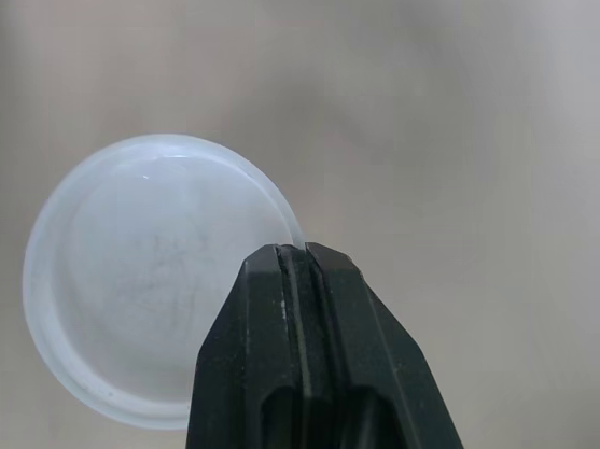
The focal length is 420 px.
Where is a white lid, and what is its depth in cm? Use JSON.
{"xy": [141, 240], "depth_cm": 10.9}
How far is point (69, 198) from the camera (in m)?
0.107
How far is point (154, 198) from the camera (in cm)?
11.0
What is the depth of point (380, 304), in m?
0.069
